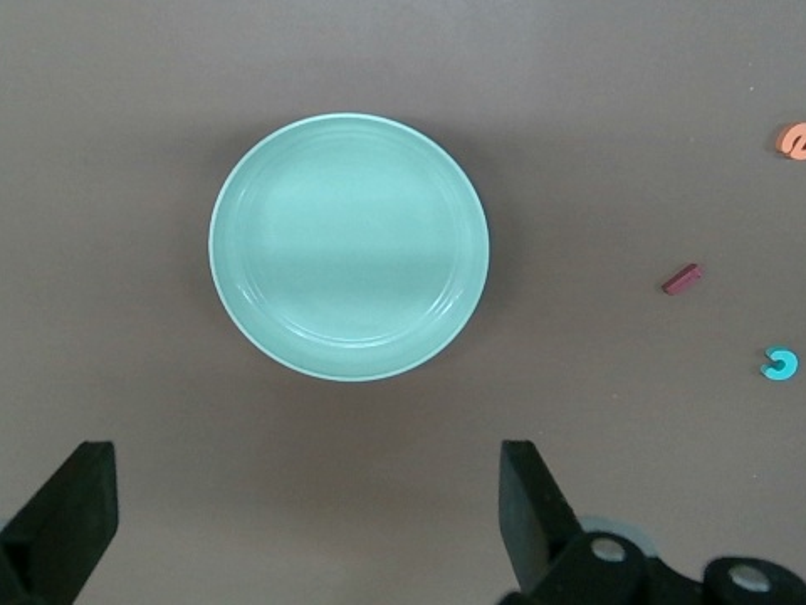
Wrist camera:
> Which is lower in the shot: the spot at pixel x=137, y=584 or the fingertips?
the spot at pixel x=137, y=584
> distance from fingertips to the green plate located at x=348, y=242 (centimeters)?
31.6 cm
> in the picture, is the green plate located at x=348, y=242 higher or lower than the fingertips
higher
